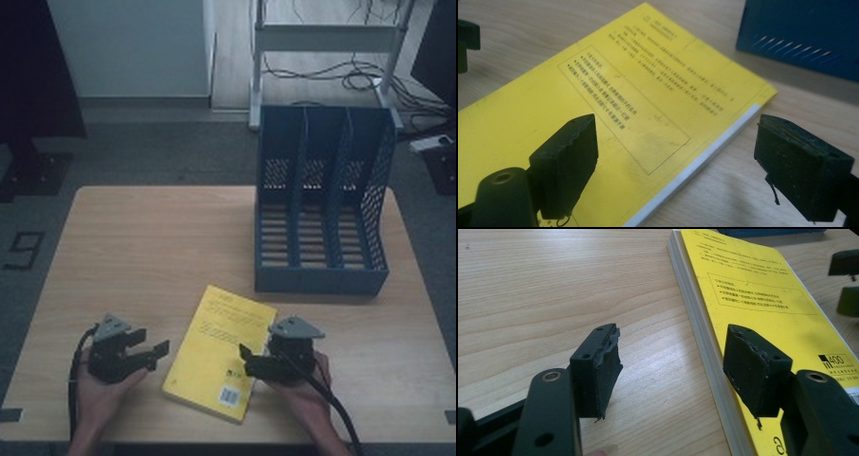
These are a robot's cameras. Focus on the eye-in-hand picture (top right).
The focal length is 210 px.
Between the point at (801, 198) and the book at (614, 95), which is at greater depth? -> book at (614, 95)
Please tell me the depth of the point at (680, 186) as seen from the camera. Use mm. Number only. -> 114
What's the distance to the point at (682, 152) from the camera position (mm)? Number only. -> 120
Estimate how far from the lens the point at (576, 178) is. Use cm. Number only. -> 7.0
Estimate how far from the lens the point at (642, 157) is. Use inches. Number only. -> 4.8
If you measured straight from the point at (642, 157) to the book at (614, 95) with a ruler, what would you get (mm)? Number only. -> 53
